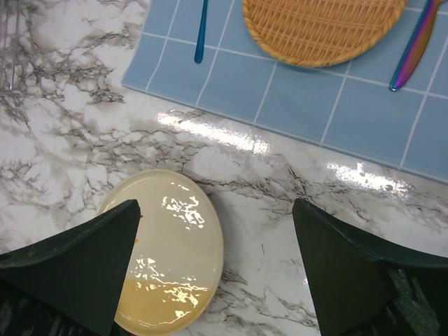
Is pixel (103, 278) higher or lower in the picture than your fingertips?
lower
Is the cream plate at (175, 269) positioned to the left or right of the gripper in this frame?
left
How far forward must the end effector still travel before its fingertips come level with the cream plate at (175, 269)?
roughly 4.8 cm
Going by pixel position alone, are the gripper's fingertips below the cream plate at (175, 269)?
no
